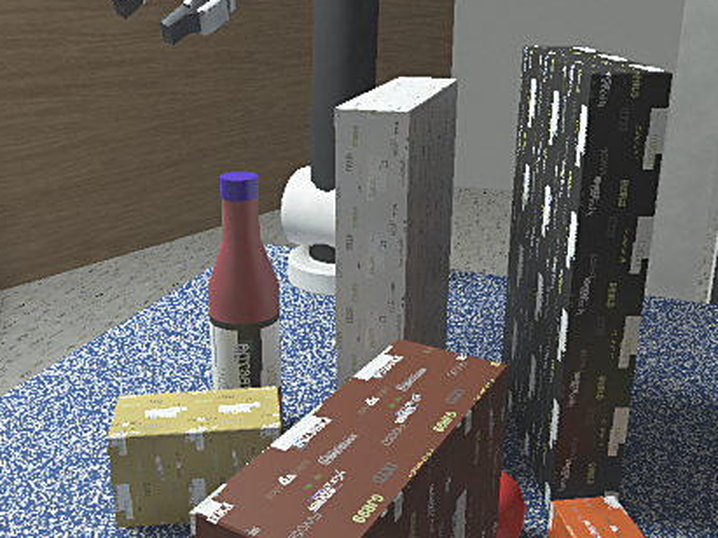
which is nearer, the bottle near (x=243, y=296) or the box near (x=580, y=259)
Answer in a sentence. Of the box near (x=580, y=259) and the bottle near (x=243, y=296), the one nearer the lens is the box.
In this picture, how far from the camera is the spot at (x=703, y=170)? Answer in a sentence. The spot at (x=703, y=170) has a depth from the camera of 2.078 meters.
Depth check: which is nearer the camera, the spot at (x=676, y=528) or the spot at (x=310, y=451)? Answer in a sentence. Comparing the spot at (x=676, y=528) and the spot at (x=310, y=451), the smaller distance from the camera belongs to the spot at (x=310, y=451).
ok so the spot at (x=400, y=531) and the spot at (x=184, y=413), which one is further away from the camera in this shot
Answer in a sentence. For the spot at (x=400, y=531) versus the spot at (x=184, y=413), the deeper object is the spot at (x=184, y=413).
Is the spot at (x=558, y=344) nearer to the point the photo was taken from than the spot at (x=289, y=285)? Yes
